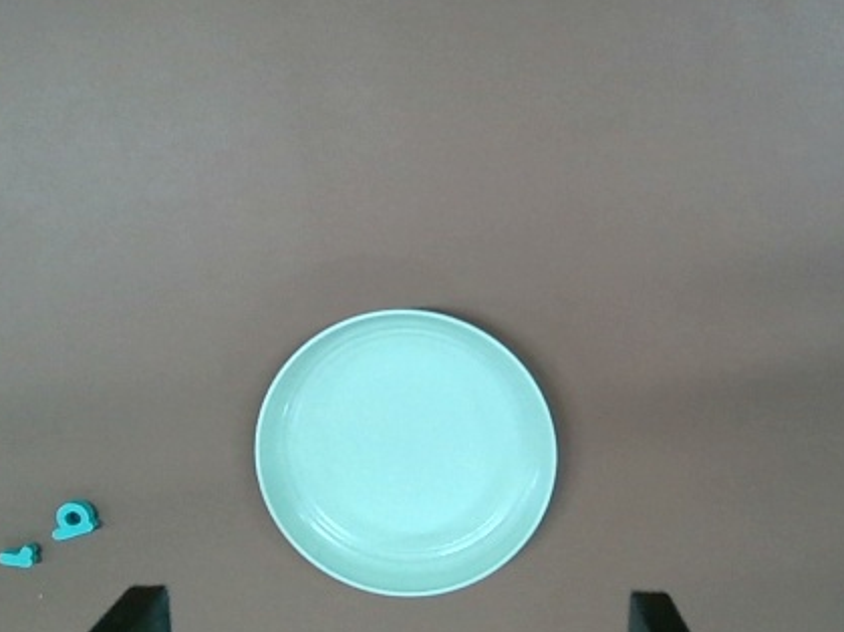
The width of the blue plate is 20cm.
